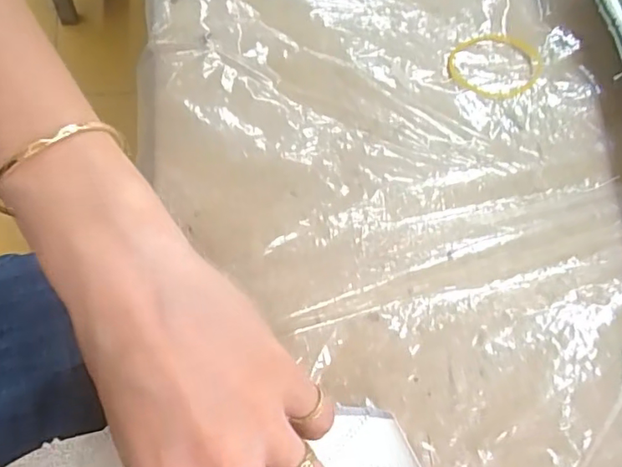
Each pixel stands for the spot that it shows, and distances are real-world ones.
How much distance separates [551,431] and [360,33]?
0.222 m

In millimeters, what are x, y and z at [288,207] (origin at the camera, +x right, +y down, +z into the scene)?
(-11, -13, 279)

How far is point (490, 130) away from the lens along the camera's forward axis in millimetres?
295

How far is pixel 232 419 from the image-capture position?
0.180 m

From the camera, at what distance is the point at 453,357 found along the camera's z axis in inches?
10.23

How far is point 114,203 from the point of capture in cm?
19.6

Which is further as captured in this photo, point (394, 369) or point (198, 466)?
point (394, 369)

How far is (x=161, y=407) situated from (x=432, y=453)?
0.133 m

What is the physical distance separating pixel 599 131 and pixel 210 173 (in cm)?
20.5

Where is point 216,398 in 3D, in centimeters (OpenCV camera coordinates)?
(-3.1, 5.4, 18.2)

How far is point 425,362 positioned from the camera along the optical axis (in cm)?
26.1

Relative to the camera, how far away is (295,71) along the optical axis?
0.990 ft

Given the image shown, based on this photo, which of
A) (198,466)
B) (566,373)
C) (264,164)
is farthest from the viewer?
(264,164)

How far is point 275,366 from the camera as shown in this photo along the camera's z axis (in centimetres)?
20.0

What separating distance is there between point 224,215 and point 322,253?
52 mm

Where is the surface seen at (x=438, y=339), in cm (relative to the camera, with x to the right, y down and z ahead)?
(6.0, 5.0, 26.3)

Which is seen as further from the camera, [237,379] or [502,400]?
[502,400]

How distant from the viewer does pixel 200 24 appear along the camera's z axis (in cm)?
29.8

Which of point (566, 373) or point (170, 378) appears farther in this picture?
point (566, 373)

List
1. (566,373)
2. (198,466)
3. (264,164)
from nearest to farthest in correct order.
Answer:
(198,466)
(566,373)
(264,164)

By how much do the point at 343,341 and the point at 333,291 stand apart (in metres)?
0.024

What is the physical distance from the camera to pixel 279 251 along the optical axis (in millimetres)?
273

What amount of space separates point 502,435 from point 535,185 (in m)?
0.125
